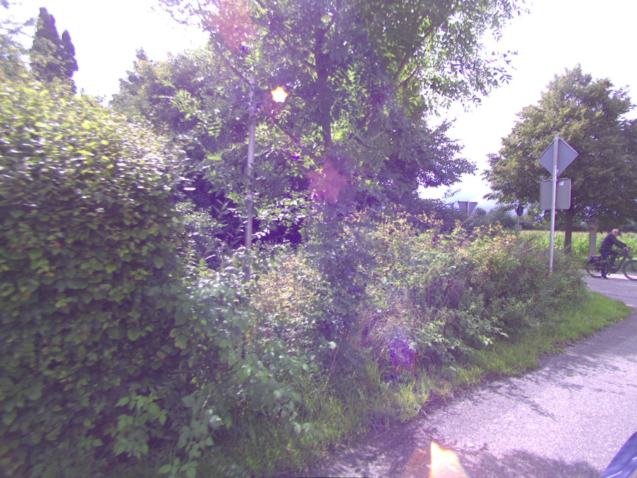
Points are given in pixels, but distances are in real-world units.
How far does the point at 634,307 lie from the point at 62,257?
990cm

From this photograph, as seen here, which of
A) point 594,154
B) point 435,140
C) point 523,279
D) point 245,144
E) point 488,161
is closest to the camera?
point 435,140

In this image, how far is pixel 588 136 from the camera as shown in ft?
62.4

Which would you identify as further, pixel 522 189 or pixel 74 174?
pixel 522 189

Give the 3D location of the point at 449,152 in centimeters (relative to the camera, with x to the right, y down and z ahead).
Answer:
(430, -271, 1276)

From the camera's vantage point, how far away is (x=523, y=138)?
70.0 ft

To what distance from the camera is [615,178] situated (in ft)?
59.2

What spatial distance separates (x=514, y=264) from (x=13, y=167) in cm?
596

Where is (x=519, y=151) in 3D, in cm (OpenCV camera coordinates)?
(1153, -483, 2219)

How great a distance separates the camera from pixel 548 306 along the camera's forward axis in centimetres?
719

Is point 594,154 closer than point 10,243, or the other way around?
point 10,243

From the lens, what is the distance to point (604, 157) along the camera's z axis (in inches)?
736

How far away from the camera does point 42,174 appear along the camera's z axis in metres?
2.26

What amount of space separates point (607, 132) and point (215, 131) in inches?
868

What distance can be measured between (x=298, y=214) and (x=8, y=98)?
258 centimetres

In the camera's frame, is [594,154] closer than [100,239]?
No

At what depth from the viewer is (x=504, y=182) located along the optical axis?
71.4 ft

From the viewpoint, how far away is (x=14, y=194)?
2130 millimetres

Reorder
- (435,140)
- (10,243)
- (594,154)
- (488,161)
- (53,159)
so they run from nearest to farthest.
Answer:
(10,243)
(53,159)
(435,140)
(594,154)
(488,161)

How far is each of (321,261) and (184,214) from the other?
109 cm

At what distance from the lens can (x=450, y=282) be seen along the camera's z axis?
17.3ft

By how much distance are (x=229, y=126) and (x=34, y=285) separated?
6.20 ft

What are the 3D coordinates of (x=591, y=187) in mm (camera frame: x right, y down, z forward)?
(13214, -2406, 18652)
